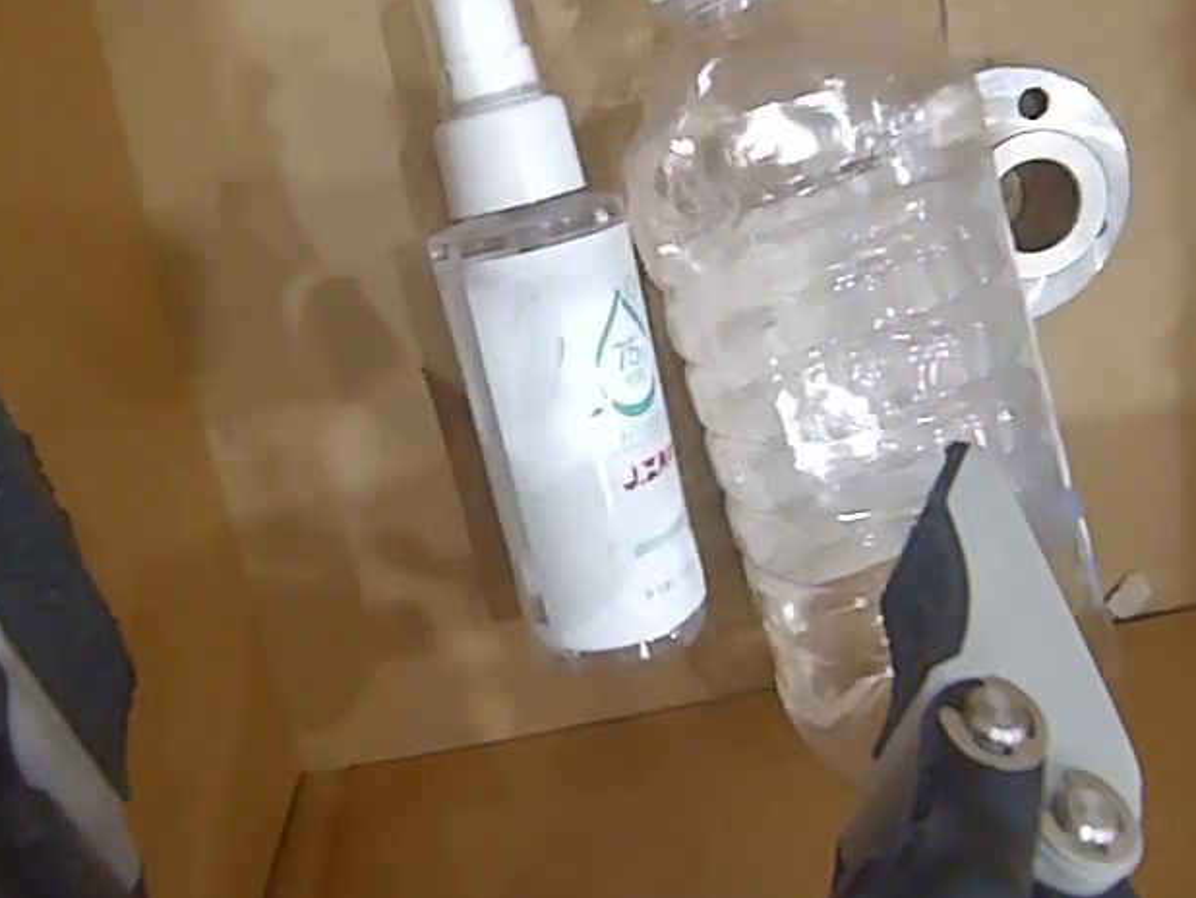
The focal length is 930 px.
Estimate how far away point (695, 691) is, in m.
0.231
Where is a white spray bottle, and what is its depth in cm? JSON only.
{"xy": [564, 345], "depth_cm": 16.9}
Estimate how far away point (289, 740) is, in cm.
22.9
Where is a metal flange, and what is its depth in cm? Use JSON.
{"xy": [1067, 180], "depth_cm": 18.7}
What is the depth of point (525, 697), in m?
0.230
